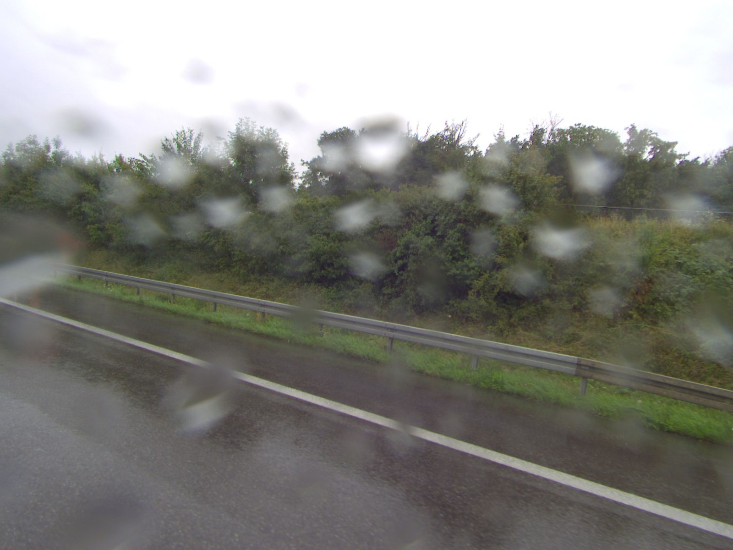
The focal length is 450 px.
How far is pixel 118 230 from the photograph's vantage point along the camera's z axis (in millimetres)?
21231

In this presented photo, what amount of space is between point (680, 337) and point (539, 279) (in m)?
3.40

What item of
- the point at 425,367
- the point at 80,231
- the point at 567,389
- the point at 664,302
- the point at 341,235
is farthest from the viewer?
the point at 80,231

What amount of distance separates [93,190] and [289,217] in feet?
47.6

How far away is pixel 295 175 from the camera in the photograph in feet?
68.7

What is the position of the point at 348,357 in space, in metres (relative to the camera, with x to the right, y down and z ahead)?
(-0.38, 1.74, 9.90)

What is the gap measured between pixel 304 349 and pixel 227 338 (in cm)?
312

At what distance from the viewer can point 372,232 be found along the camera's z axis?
15.5 m

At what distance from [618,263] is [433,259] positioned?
5.09 metres

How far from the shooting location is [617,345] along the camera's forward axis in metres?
10.4

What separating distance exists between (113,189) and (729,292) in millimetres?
27518

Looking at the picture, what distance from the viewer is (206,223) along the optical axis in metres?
19.9

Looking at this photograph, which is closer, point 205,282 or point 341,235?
point 341,235

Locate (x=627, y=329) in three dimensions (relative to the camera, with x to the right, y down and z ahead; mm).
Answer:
(6462, 1295, 10890)

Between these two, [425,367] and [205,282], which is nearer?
[425,367]

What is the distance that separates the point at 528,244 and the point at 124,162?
25.3 meters

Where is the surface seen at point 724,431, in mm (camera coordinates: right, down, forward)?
(5240, 2207, 6359)

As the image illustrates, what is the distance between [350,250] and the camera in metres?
14.8

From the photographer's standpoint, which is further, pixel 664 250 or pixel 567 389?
pixel 664 250

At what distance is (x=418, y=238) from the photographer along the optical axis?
13.9 m

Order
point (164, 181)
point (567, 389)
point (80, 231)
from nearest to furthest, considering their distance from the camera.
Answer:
point (567, 389) → point (164, 181) → point (80, 231)

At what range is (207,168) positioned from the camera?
23482mm

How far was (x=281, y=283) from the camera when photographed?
16.7 m
